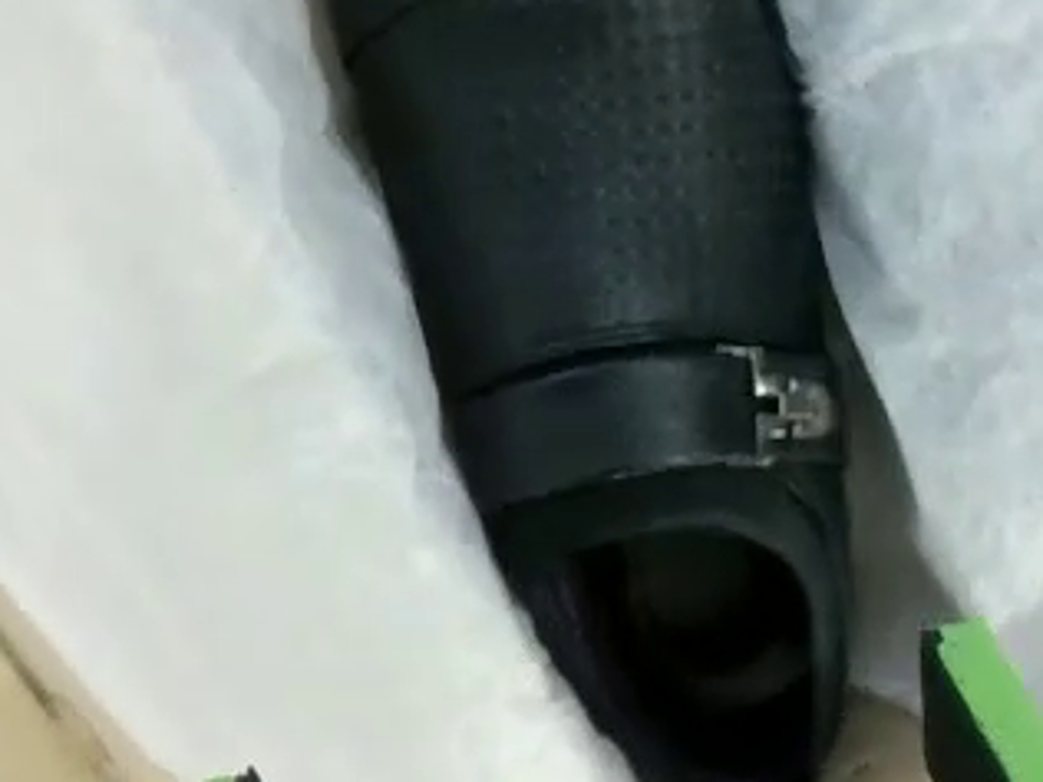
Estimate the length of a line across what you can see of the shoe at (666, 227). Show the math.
True size ≈ 8.6 cm
Edges: (416, 302), (809, 186)
Apparent size = √((809 - 416)² + (302 - 186)²) = 410 px
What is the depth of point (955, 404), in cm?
23.9
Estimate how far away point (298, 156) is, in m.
0.214
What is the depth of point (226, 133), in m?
0.206
